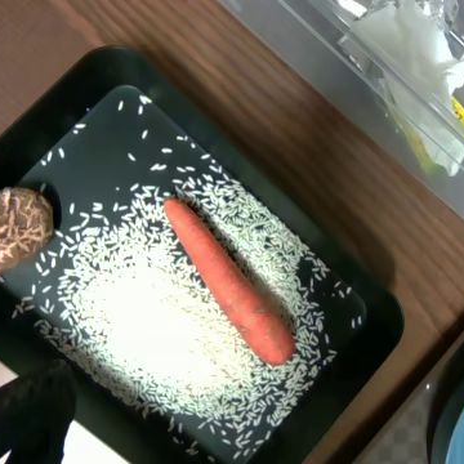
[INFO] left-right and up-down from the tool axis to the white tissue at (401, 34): right by 9 centimeters and up by 7 centimeters
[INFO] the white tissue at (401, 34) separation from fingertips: 27 centimeters
